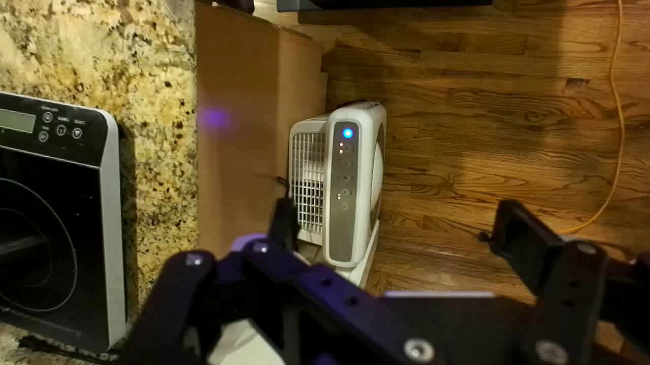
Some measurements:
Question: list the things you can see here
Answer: there's a white appliance with a vented side, a black and silver cooktop, a speckled counter, a wood floor, an orange cord and some black gripper parts.

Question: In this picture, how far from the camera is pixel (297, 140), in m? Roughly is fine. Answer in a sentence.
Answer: Seen from the camera, pixel (297, 140) lies at a depth of 1.02 meters.

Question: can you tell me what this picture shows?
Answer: it's a sideways-looking view past some black gripper parts, with a white appliance with a lit blue light on a wood floor and a black cooktop on a speckled stone counter.

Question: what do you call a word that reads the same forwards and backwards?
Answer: it's called a palindrome.

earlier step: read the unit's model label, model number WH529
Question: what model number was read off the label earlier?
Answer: the model number was WH529.

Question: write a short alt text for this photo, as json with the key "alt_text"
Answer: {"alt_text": "white appliance with a glowing blue light on a wooden floor, seen past black gripper parts beside a granite-look counter"}

